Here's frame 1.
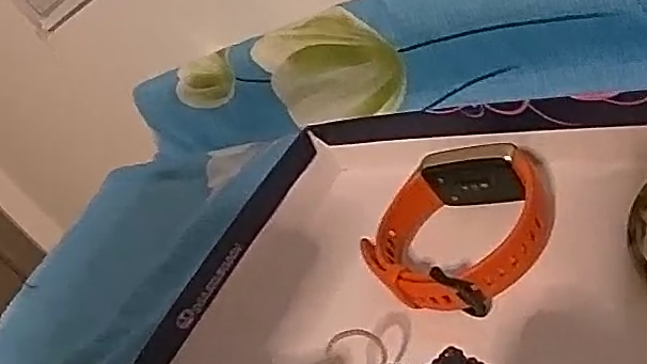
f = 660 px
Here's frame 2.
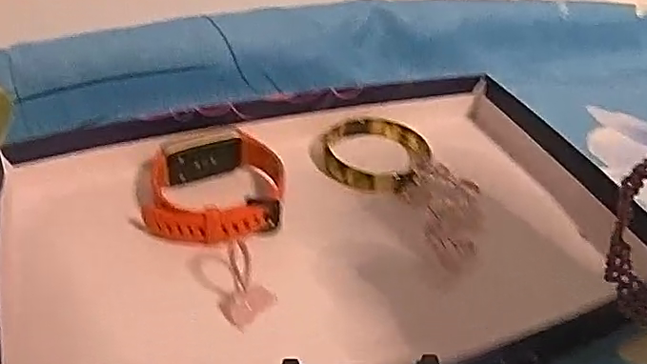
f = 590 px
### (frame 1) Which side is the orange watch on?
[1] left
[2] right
2

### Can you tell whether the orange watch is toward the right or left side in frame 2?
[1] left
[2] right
1

